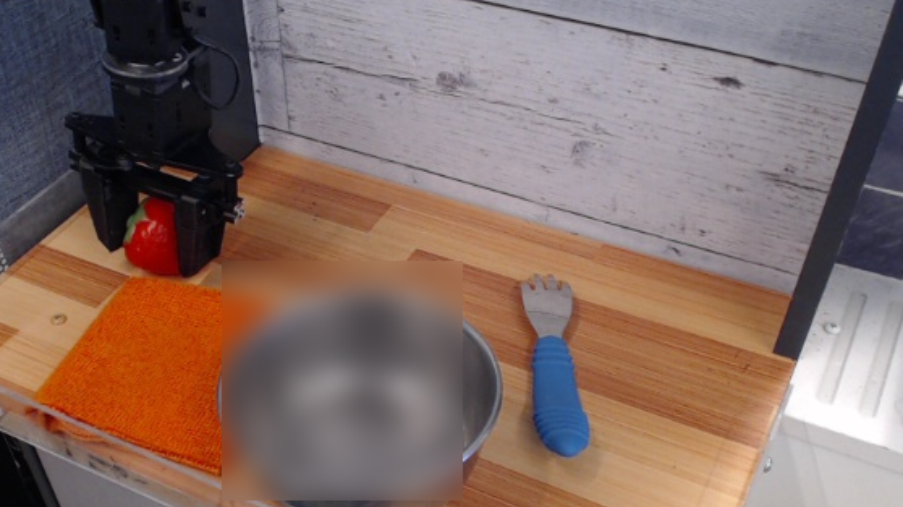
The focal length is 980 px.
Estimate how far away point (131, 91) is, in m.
0.466
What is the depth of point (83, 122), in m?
0.505
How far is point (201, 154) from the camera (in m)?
0.490
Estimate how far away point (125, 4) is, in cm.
43.9
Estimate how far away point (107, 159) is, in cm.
51.3
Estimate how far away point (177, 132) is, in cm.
48.6
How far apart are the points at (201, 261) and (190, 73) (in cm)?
9.4
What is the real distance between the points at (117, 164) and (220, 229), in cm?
6.2
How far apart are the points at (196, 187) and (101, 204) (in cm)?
6.1
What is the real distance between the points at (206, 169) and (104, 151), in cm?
6.6
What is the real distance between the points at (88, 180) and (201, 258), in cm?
7.1
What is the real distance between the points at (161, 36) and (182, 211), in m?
0.085
